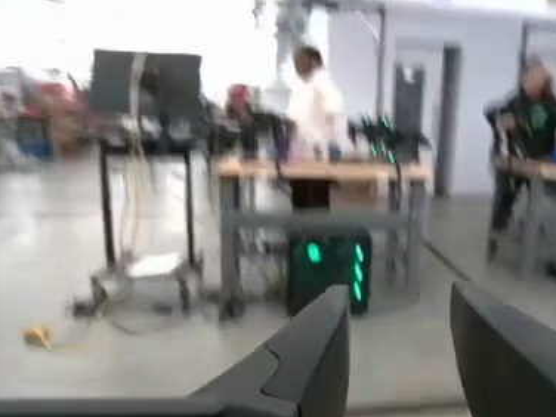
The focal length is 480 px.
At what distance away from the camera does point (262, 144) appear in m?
3.180

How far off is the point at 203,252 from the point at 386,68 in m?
3.246

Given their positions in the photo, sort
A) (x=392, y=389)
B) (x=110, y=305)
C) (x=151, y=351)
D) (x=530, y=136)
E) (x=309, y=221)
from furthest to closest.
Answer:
(x=530, y=136) > (x=110, y=305) > (x=309, y=221) > (x=151, y=351) > (x=392, y=389)

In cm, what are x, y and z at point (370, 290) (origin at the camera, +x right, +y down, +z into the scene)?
(57.7, 50.9, 291.3)

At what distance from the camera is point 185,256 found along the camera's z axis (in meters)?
3.423

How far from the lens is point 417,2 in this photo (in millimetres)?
5297

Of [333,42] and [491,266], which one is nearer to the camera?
[491,266]

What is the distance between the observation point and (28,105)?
591.0 cm

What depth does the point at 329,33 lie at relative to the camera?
5207 millimetres

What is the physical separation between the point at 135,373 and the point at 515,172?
2794 mm

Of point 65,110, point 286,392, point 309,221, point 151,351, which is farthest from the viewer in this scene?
point 65,110

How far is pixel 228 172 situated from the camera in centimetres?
275.6

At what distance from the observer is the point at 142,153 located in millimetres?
2895

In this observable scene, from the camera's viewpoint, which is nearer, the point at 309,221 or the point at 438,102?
the point at 309,221

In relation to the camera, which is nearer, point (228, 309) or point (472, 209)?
point (228, 309)

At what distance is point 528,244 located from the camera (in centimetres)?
324.2

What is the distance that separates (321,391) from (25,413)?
41 millimetres

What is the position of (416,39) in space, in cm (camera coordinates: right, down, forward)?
(160.7, -196.7, 541.6)

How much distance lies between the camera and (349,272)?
9.194 feet

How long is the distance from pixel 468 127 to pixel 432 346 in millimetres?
3893

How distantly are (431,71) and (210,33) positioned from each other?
8.251ft

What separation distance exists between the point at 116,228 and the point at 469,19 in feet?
14.394

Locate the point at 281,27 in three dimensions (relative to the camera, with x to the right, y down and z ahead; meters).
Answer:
(0.056, -1.814, 4.891)
